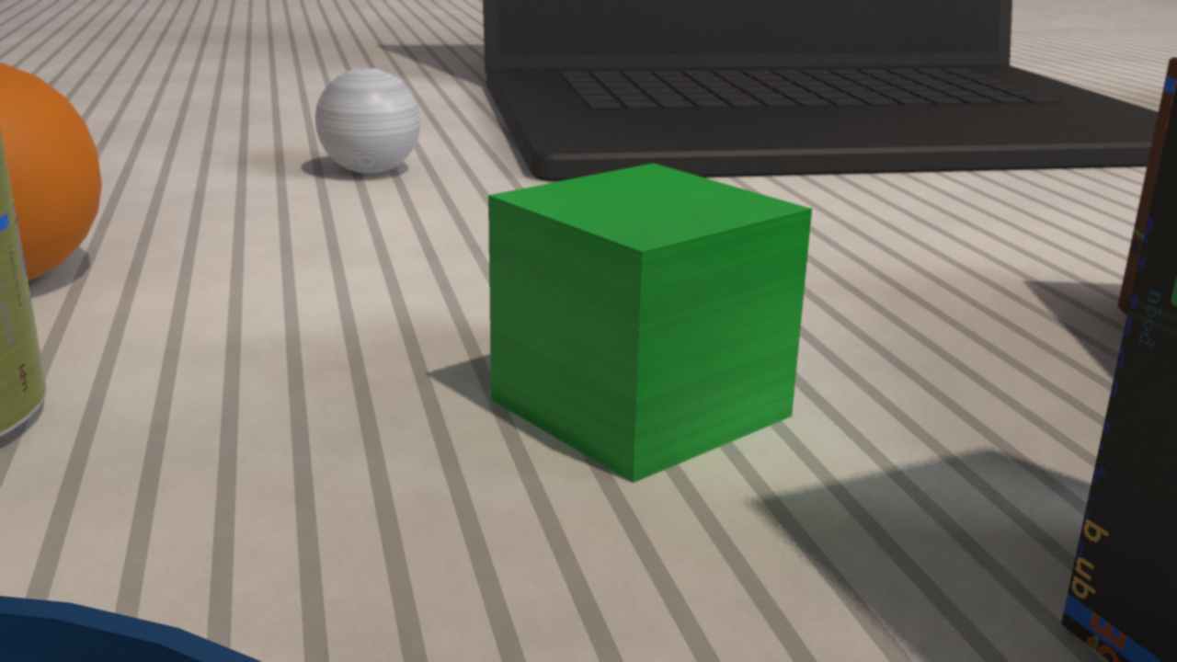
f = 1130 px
What depth does the camera see the laptop at (789, 90) at? I need it in cm. Tell me briefly. -> Roughly 63.7 centimetres.
What depth does the camera see the ball at (367, 120) at? I need it in cm. Tell me briefly. -> Roughly 46.9 centimetres.
What depth does the camera see the surface at (1168, 173) at? I need it in cm. Tell me briefly. -> Roughly 17.1 centimetres.
What depth does the camera see the cube at (645, 313) at? I need it in cm. Tell me briefly. -> Roughly 23.6 centimetres.
What depth does the camera see the surface at (15, 343) at? I need it in cm. Tell me briefly. -> Roughly 25.7 centimetres.
What depth does the camera see the surface at (19, 210) at? I need it in cm. Tell me briefly. -> Roughly 32.4 centimetres.
